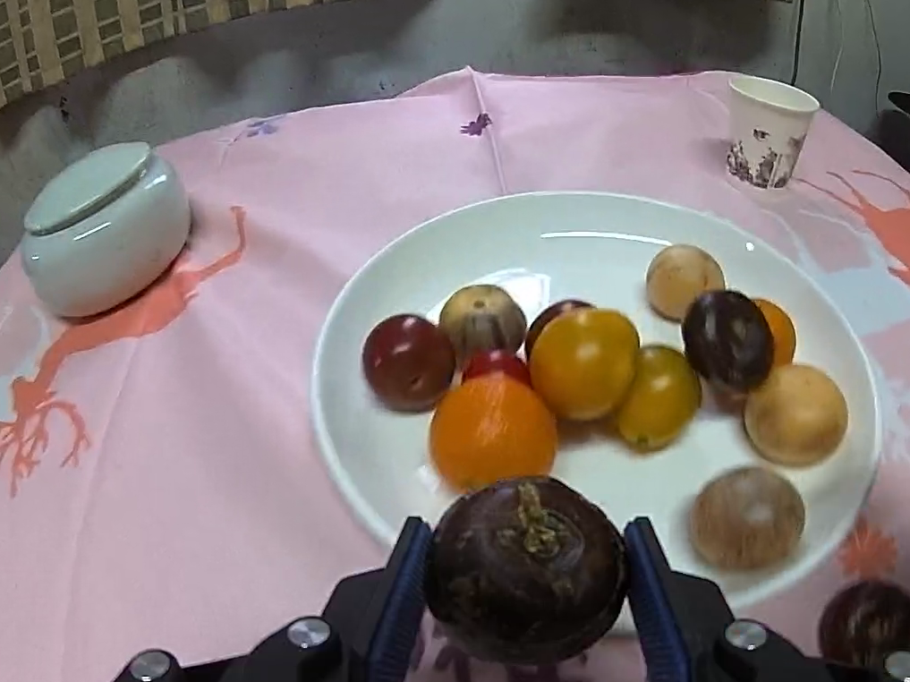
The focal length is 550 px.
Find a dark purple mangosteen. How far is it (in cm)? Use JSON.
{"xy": [528, 567], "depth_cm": 9.9}
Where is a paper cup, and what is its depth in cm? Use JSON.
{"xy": [772, 128], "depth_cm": 33.3}
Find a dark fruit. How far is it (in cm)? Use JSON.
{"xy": [870, 623], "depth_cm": 15.8}
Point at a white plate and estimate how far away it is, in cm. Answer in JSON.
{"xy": [598, 229], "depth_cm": 31.0}
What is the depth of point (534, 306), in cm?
28.2
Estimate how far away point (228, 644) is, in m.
0.17
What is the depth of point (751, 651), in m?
0.07
